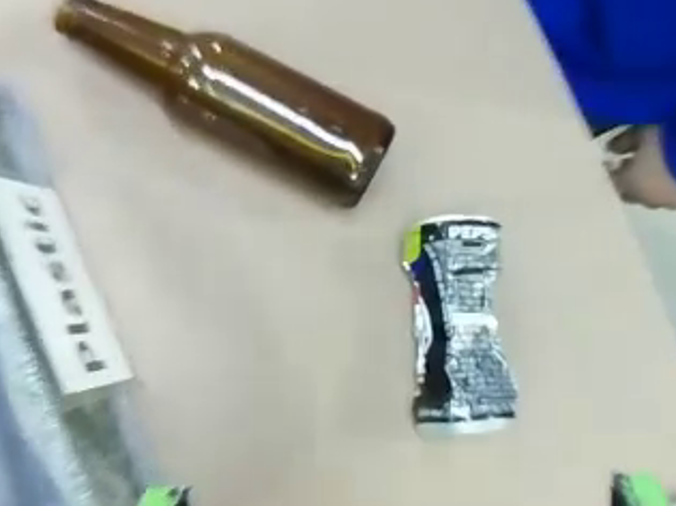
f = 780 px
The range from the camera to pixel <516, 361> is 0.420 meters.
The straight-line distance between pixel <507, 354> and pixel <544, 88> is 0.165 meters.
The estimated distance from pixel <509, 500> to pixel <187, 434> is 0.179 meters.
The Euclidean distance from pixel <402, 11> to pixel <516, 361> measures 0.217 meters.
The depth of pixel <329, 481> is 0.395 meters.
